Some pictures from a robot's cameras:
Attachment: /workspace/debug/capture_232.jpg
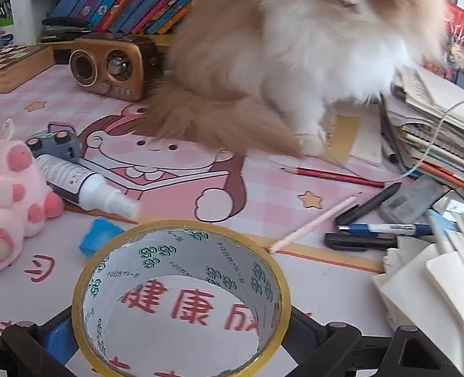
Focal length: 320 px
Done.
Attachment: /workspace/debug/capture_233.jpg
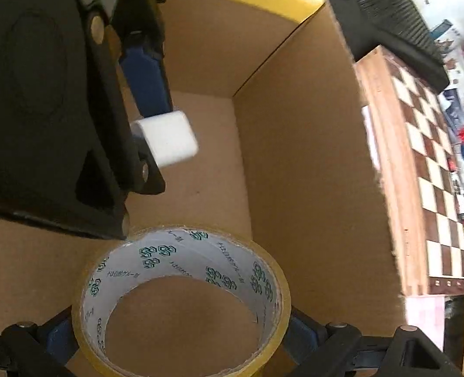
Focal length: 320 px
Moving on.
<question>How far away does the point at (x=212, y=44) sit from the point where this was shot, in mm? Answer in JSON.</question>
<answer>{"result_mm": 186}</answer>
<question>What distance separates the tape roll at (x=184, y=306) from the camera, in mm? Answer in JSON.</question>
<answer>{"result_mm": 182}</answer>
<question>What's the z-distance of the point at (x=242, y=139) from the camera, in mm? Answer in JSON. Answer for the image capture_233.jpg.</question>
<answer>{"result_mm": 233}</answer>
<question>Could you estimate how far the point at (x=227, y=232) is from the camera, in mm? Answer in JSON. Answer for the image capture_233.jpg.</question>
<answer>{"result_mm": 138}</answer>
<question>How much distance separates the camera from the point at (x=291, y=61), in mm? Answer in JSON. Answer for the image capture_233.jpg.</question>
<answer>{"result_mm": 184}</answer>
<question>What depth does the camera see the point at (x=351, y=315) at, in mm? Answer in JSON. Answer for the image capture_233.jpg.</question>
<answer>{"result_mm": 136}</answer>
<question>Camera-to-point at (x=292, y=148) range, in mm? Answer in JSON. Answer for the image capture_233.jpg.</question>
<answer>{"result_mm": 183}</answer>
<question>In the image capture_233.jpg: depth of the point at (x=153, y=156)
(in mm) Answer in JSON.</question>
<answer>{"result_mm": 142}</answer>
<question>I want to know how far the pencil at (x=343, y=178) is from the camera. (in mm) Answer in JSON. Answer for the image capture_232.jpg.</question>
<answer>{"result_mm": 343}</answer>
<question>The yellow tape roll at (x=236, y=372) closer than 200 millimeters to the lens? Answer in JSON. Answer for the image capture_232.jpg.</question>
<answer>{"result": true}</answer>
